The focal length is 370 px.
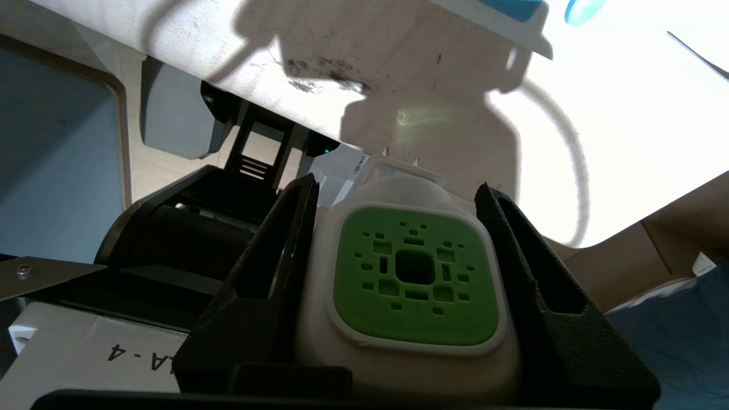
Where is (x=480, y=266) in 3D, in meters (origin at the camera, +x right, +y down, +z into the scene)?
(0.027, 0.014, 0.085)

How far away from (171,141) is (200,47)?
2.671ft

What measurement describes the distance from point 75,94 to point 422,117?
3.867 feet

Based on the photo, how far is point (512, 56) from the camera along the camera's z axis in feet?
0.627

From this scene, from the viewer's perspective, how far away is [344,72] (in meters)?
0.210

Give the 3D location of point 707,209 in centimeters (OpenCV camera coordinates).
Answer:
(110.7, 1.9, 118.3)

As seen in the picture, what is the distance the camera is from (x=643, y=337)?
3.577ft

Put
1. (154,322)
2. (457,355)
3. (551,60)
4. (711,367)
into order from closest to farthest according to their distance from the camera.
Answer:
(457,355) → (551,60) → (154,322) → (711,367)

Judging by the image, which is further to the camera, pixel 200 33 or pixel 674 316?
pixel 674 316

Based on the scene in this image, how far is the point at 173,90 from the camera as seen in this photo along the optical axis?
826mm

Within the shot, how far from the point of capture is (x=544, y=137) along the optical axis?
229 mm

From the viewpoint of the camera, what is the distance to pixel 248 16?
0.634 feet

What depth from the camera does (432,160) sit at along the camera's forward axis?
252mm

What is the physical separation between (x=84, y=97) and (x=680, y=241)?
1890 millimetres

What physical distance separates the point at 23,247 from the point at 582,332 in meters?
1.204

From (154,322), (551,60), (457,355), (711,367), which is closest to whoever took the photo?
(457,355)

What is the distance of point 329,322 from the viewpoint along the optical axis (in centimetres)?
7.3

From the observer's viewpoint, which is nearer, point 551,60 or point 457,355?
point 457,355

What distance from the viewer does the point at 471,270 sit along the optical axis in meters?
0.084

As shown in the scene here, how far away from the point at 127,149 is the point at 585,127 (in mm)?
1470

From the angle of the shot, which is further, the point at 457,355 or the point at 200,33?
the point at 200,33

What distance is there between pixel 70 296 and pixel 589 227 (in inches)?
16.33

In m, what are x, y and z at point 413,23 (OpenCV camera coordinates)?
(0.024, -0.091, 0.185)
